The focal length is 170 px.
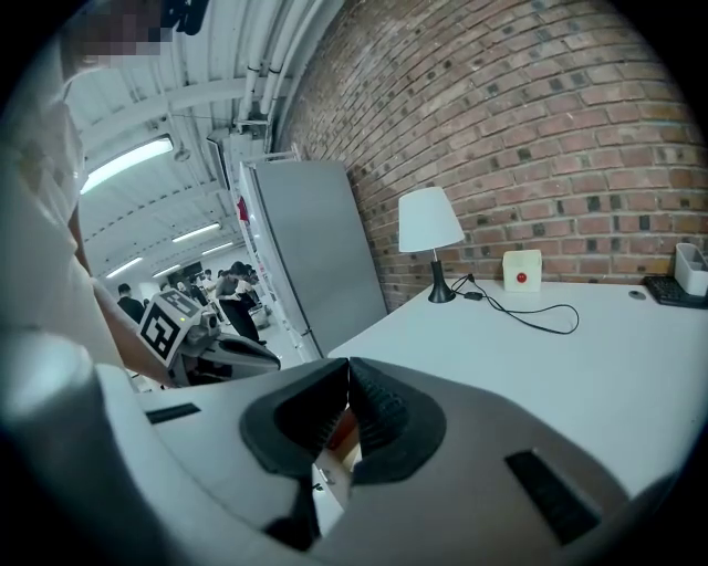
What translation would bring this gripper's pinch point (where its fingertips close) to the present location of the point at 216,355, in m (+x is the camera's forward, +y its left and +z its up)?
(0.057, 0.163, -0.045)

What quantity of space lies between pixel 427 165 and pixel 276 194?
0.67 m

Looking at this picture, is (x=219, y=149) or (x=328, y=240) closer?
(x=328, y=240)

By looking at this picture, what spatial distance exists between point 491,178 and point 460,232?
245 millimetres

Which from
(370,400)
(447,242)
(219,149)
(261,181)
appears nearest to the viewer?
(370,400)

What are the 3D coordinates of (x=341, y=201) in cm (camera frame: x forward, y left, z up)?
(87.0, 5.9, 41.6)

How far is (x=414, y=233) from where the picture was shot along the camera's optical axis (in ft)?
1.51

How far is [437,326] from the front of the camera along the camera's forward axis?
1.357 feet

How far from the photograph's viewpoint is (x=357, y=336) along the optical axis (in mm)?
501

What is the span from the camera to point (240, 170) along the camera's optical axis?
0.62 m

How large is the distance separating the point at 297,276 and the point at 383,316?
596 mm

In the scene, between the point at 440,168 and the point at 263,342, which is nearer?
the point at 440,168

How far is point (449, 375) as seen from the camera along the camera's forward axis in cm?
25.9

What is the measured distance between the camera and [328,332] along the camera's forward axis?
834 mm

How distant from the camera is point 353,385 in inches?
3.79

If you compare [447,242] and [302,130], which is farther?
[302,130]

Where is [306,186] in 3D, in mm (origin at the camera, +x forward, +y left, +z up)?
(761, 225, 456)

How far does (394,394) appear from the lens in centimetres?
6.6

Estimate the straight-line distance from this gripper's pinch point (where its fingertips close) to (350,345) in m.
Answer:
0.39

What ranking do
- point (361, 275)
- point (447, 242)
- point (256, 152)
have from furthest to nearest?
1. point (256, 152)
2. point (361, 275)
3. point (447, 242)

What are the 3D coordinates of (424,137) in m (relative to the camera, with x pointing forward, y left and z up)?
(0.522, -0.289, 0.560)

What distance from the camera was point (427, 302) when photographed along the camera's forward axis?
0.56m

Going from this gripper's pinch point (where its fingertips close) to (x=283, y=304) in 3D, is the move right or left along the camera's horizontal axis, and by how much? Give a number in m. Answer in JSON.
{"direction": "left", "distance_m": 0.330}

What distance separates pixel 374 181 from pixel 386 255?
16.73 inches

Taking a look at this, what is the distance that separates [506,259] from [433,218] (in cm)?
28.3

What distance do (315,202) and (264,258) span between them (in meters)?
0.37

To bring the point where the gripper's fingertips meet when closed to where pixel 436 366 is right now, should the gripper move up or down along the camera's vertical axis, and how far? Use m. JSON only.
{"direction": "down", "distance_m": 0.126}
